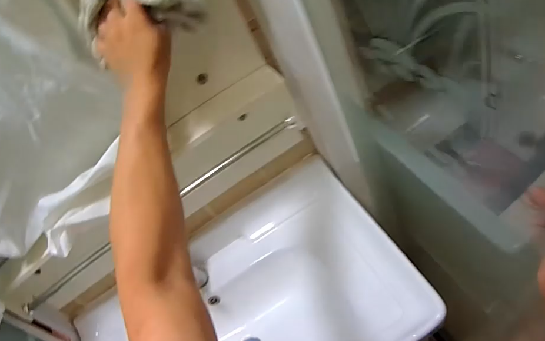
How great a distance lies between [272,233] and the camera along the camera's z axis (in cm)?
86.0

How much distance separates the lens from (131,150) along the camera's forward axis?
1.155ft

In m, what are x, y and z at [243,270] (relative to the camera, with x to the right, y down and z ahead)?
(-0.075, 0.245, 0.864)

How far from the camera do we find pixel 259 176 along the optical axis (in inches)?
33.48

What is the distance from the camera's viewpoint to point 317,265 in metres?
0.792

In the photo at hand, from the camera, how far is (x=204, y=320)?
309 millimetres

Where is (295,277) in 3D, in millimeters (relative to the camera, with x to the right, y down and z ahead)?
(50, 254, 828)

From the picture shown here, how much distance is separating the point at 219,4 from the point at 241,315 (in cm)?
71.5

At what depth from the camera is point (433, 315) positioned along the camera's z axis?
556 millimetres

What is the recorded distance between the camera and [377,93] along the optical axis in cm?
79.6

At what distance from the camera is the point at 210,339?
11.72 inches

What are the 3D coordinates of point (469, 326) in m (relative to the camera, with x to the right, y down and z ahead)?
(0.648, 0.537, 0.999)

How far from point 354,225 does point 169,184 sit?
0.487 m

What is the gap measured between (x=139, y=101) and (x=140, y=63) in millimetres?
43

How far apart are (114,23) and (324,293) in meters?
0.677

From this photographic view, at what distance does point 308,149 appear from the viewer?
0.849m

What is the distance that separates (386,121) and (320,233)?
1.016 ft
